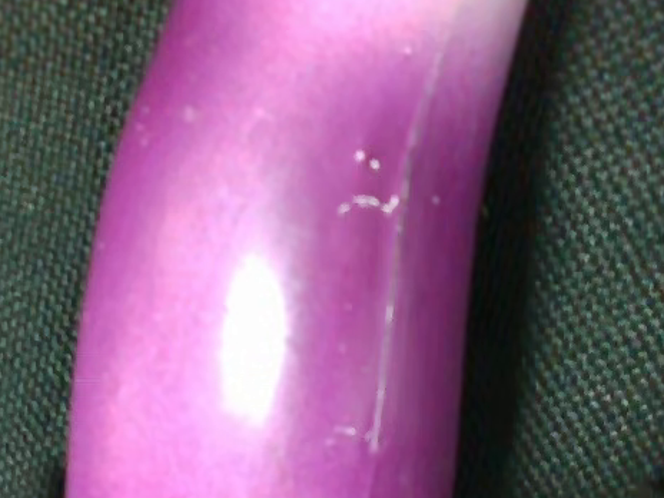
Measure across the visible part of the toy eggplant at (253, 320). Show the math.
Physical size ≈ 4.3 cm
Opposite edges: (85, 296), (463, 351)
Size in pixels = √((463 − 85)² + (351 − 296)²) = 382 px
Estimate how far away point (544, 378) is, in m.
0.13
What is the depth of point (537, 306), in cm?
12.7
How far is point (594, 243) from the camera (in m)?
0.12
